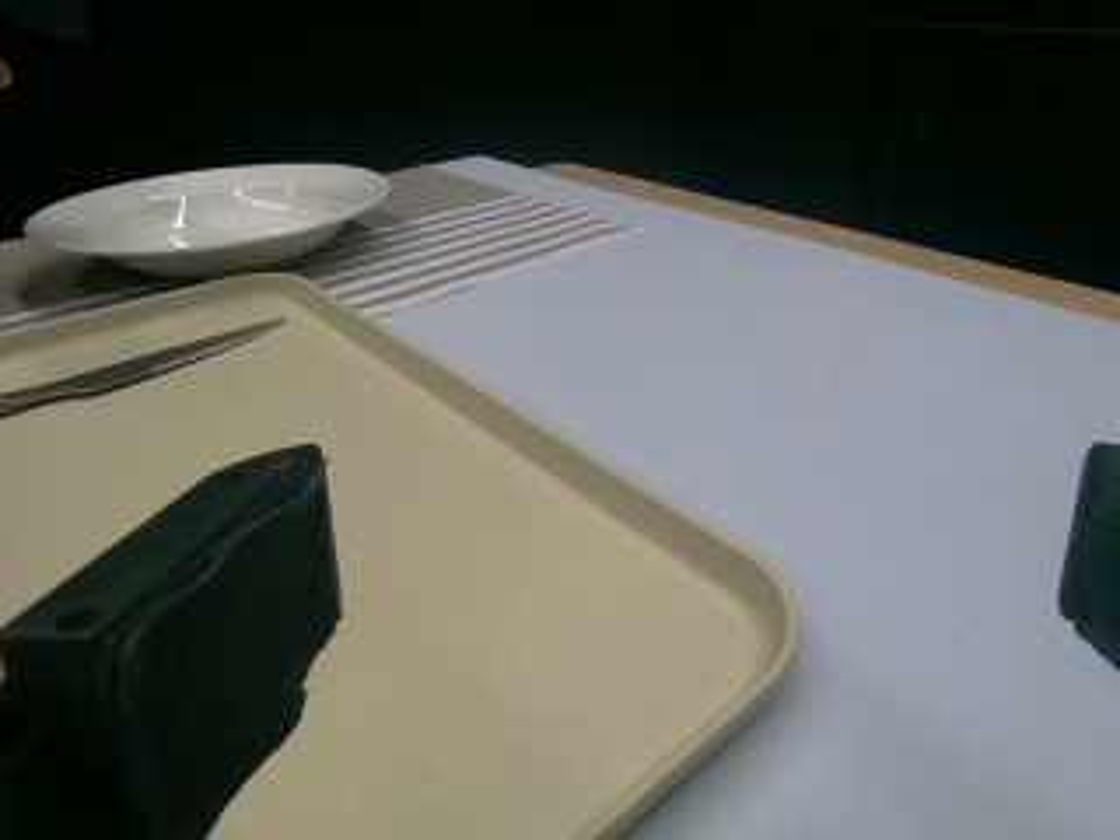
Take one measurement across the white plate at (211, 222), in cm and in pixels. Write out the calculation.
Real span ~ 18.7 cm
Edges: (30, 237), (368, 209)
Apparent span = sqrt((368 - 30)**2 + (237 - 209)**2) = 339 px
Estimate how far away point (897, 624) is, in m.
0.212
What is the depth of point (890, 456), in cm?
28.4
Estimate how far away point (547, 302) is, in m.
0.417
